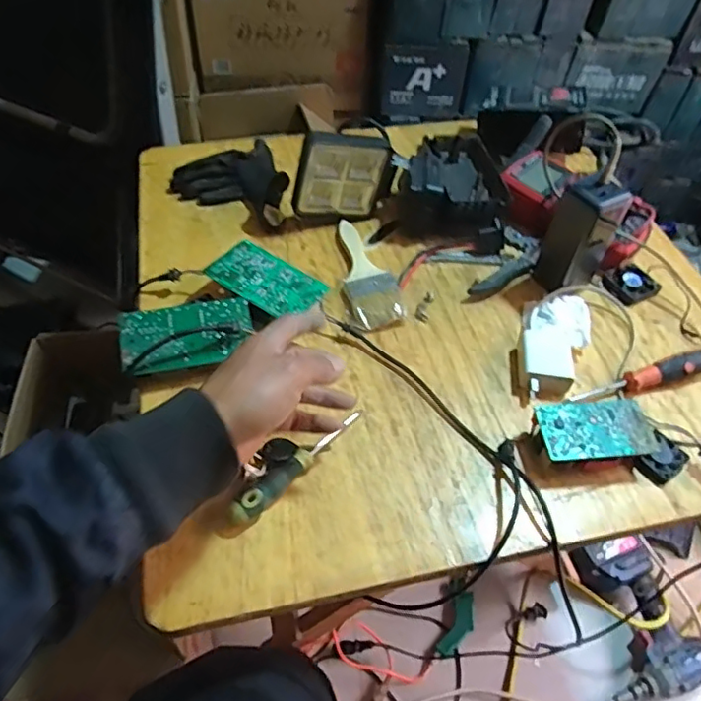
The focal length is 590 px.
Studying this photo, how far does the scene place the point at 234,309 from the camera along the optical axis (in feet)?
1.933

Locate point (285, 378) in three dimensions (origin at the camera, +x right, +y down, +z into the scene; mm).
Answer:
(-44, 19, 394)

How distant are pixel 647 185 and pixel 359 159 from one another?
3.749 ft

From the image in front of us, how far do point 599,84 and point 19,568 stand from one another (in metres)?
1.430

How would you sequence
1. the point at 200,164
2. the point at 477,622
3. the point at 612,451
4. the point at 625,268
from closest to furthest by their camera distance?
the point at 612,451, the point at 625,268, the point at 200,164, the point at 477,622

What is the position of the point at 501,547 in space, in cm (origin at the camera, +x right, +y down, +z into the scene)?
(12.2, 16.0, 47.4)

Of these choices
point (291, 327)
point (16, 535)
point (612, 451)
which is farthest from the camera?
point (612, 451)

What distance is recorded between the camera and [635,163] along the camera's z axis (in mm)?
1426

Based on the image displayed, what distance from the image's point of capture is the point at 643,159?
1427mm

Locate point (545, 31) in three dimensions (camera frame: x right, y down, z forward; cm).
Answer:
(40.4, -66.1, 121.1)

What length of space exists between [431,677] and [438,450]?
54.4cm

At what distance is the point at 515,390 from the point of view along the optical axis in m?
0.583

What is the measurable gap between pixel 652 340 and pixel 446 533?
33.2cm

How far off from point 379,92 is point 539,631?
3.622 feet

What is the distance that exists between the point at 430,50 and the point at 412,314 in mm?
821

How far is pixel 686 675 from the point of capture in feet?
2.850

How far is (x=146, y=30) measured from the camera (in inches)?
30.55

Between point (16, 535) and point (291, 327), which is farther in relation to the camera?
point (291, 327)

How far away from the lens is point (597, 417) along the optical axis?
0.527m

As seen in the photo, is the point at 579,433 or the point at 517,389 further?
the point at 517,389

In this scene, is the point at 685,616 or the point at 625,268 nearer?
the point at 625,268

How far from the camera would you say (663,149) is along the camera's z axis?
55.64 inches

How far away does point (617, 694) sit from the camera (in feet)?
2.899
